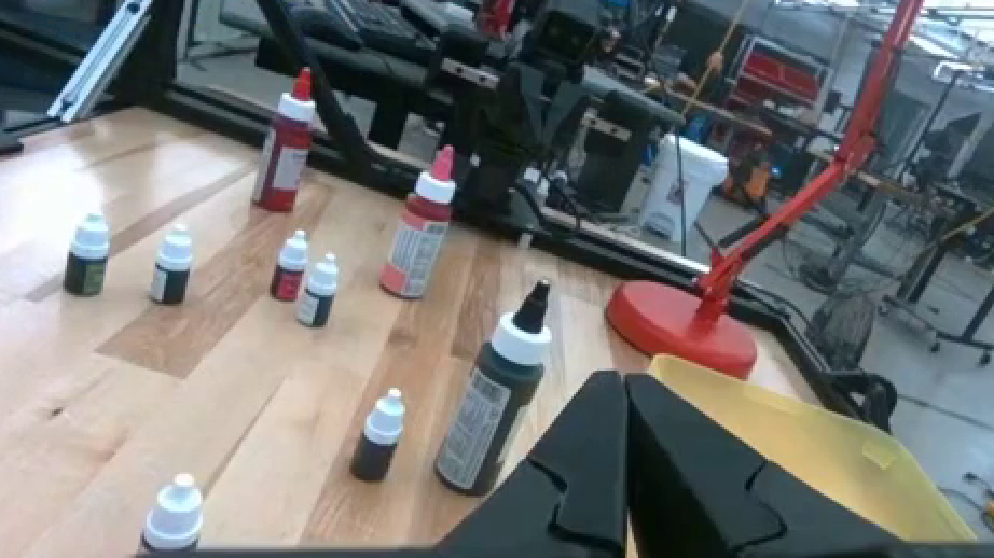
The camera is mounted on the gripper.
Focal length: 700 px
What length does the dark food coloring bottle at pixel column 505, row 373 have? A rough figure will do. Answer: 5 inches
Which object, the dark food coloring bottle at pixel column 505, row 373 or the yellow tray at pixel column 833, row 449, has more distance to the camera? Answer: The yellow tray
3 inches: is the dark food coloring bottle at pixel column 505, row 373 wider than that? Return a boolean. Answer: False
